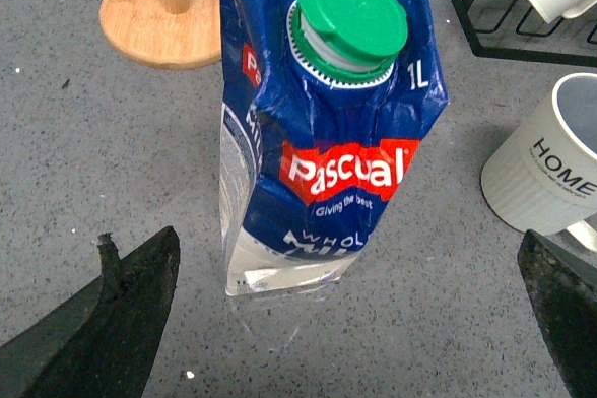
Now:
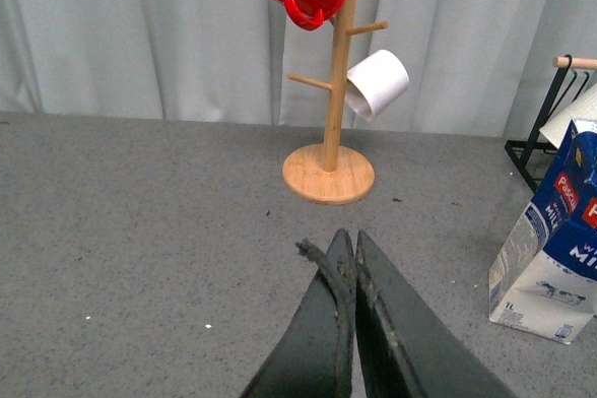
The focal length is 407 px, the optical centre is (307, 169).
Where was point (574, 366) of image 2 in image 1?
[481, 306]
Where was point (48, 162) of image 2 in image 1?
out of view
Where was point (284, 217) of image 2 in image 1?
[93, 91]
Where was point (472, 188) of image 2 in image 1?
hidden
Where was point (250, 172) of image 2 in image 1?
[47, 12]
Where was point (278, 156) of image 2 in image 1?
out of view
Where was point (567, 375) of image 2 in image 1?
[470, 320]
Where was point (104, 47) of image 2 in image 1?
out of view
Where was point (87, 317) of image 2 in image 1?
out of view
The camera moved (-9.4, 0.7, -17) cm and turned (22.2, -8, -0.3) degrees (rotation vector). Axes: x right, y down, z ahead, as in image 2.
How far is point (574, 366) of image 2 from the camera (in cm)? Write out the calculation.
Same point in image 1: (481, 306)
Lens distortion: small
Corrected for the turn = (481, 306) rotated by (-22.2, 8, 0.3) degrees = (612, 547)
Parallax in y = 547 - 366 = 181 px
Pixels from centre = 547 - 169 = 378 px
Depth = (focal length * move down - pixels from centre * move ahead) / parallax = (407 * 0.7 - 378 * (-17)) / 181 = (284.9 - (-6426)) / 181 = 6710.9 / 181 = 37.1 cm
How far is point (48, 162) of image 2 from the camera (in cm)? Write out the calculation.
Same point in image 1: out of view, so can't triangulate
Depth: about 56.8 cm
